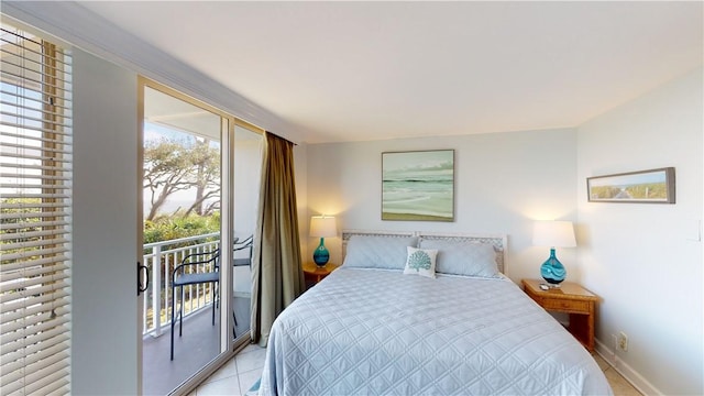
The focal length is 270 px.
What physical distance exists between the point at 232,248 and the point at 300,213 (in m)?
1.36

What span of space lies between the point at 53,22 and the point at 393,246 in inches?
115

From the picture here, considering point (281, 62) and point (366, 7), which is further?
point (281, 62)

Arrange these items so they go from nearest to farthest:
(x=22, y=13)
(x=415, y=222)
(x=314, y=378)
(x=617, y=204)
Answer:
(x=22, y=13) → (x=314, y=378) → (x=617, y=204) → (x=415, y=222)

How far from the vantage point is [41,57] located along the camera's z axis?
3.90 ft

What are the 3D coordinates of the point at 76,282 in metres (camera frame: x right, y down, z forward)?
(-1.30, 0.40, 1.26)

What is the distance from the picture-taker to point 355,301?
1.99 meters

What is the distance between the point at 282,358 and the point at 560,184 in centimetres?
328

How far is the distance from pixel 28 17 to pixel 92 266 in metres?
1.09

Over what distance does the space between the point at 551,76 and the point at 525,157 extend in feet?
5.03

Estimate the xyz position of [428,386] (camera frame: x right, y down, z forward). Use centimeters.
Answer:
(41, 101, 144)

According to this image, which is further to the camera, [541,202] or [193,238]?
[541,202]

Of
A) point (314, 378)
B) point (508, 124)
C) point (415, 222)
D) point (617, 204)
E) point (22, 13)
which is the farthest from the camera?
point (415, 222)

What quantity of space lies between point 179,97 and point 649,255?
3.60 m

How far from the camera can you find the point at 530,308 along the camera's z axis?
1.89 m

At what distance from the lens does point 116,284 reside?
1431 millimetres

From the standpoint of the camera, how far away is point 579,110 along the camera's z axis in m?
2.45

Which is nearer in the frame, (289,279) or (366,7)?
(366,7)

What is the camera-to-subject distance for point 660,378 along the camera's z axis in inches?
73.8

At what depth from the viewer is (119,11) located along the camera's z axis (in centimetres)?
118

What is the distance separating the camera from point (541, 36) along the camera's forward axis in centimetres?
134

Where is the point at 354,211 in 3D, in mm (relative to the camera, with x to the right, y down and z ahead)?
(37, 187, 3631)

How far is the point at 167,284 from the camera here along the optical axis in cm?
263
